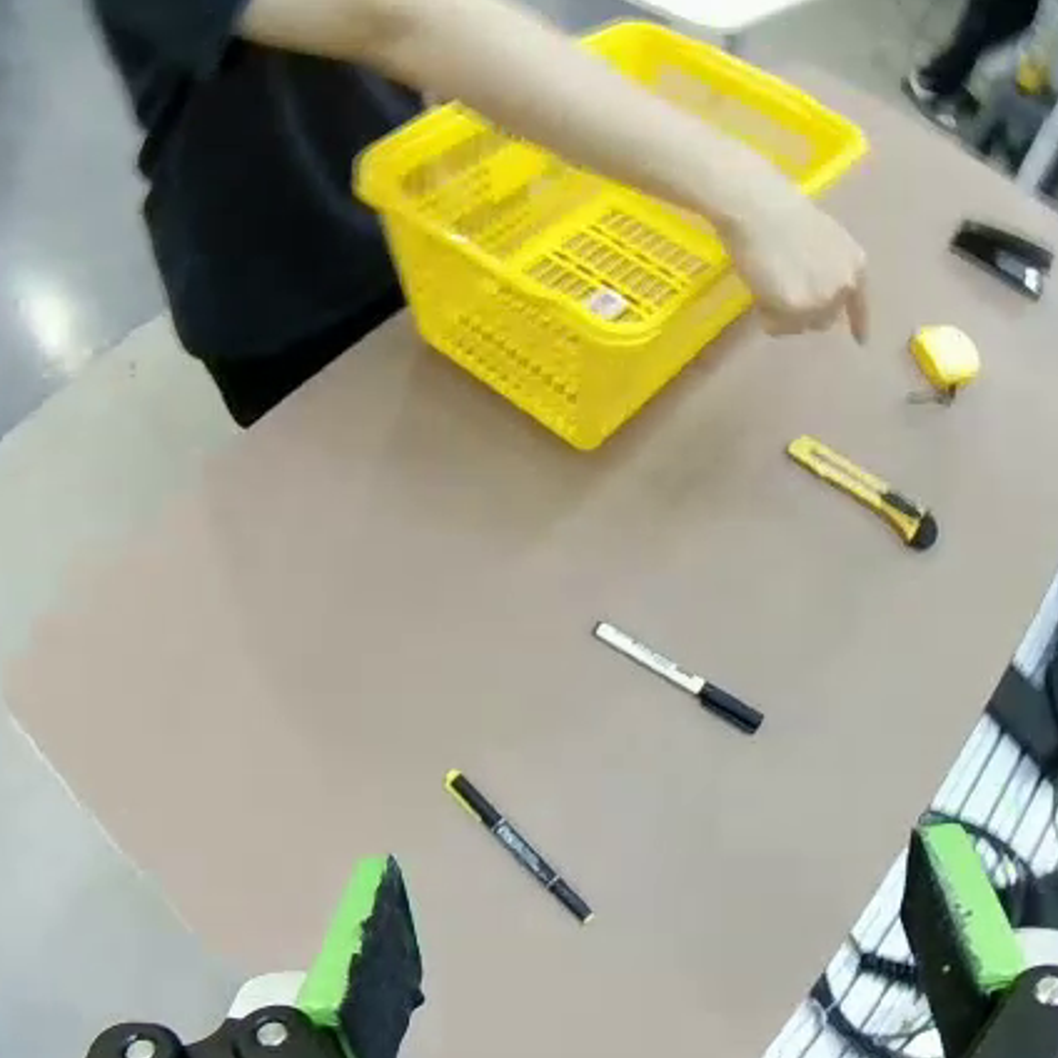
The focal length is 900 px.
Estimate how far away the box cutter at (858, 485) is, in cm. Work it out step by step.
Physical size ≈ 14.3 cm
Opposite edges: (797, 439), (933, 541)
Apparent size = √((933 − 797)² + (541 − 439)²) = 170 px
Depth = focal length × physical size / apparent size = 900 × 14.3 / 170 = 75.7 cm
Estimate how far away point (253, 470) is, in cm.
67.7
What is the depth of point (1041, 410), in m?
0.81
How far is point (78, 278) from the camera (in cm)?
191.5
